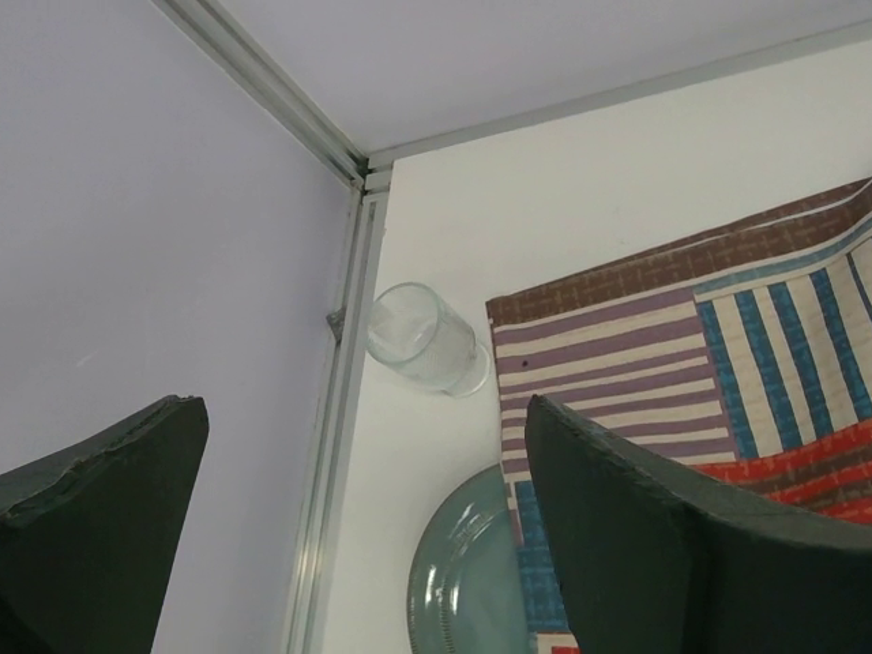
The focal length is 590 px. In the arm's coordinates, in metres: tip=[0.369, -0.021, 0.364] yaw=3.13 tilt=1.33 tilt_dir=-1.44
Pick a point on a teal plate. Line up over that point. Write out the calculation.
Teal plate: at (465, 593)
Spot straight below the gripper: (606, 524)
Error right in the picture ≈ -0.110 m
Error up in the picture ≈ -0.045 m
Picture right, in the arm's axes = (cos(yaw), sin(yaw)) = (cos(3.13), sin(3.13)) = (-1.000, 0.012)
Picture up, in the arm's axes = (-sin(yaw), cos(yaw)) = (-0.012, -1.000)
Move = error right × picture right + error up × picture up = -0.110 × (-1.000, 0.012) + (-0.045) × (-0.012, -1.000) = (0.111, 0.044) m
New position = tip + move = (0.369, -0.021) + (0.111, 0.044) = (0.480, 0.023) m
Length of the move = √(0.111² + 0.044²) = 0.119 m
Lined up already (within 0.02 m)? 0.119 ≥ 0.02, so no
